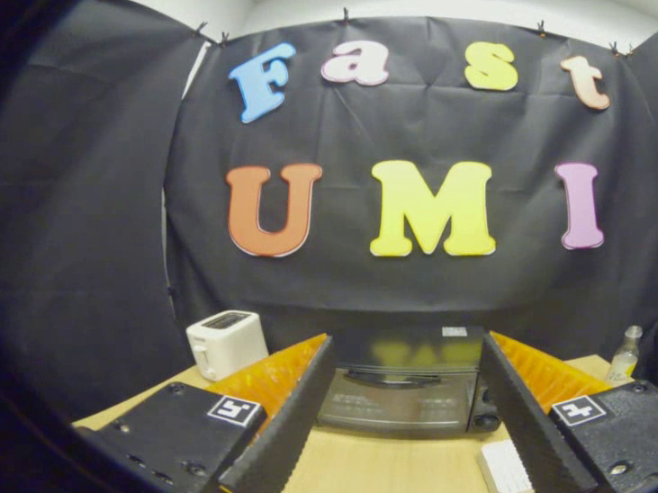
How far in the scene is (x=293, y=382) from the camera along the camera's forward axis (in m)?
0.109

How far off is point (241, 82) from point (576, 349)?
59.99 inches

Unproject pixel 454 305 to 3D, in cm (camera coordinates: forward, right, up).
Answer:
(69.0, 31.6, -18.2)

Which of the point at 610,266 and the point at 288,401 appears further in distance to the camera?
the point at 610,266

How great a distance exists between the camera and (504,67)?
62.8 centimetres

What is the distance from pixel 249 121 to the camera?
83.9cm

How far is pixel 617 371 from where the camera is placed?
0.302 meters

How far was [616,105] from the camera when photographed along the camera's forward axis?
1.603 feet

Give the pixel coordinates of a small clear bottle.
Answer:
(624,354)

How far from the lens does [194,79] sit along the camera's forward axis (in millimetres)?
850

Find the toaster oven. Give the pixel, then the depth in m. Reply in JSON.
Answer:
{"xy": [403, 388], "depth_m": 0.355}

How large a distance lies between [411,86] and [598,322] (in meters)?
1.035

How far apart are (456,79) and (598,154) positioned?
52.9 centimetres

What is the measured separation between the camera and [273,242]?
814 mm

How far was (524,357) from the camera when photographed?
0.325 feet

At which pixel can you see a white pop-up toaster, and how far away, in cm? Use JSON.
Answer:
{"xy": [226, 343], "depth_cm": 58.9}

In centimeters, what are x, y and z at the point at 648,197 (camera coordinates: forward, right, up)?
(47.8, 100.6, 16.6)

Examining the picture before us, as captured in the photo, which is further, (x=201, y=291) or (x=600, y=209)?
(x=201, y=291)

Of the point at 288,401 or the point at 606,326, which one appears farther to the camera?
the point at 606,326

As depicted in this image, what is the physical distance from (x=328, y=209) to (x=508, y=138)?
570mm
